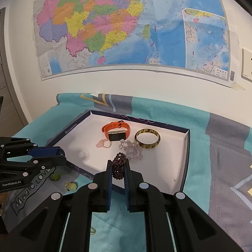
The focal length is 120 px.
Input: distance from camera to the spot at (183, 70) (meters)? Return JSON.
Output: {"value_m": 0.278}
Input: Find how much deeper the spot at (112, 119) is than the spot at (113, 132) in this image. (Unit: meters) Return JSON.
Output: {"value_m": 0.068}
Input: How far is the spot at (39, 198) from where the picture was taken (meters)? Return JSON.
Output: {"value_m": 0.155}
